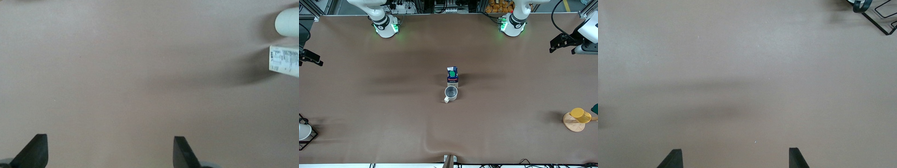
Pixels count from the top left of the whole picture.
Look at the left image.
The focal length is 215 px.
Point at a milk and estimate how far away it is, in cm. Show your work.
Location: (284, 59)
Endpoints: (283, 73), (285, 47)
Span in the image = sqrt((285 - 283)^2 + (73 - 47)^2) = 26 px
Real span: about 6.9 cm
Depth = focal length * real span / span in the image = 215 * 6.9 / 26 = 57.1 cm
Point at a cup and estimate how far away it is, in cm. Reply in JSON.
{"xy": [288, 22], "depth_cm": 54.0}
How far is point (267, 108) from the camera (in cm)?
64.3
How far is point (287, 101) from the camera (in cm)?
63.9
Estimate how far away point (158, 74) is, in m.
0.625
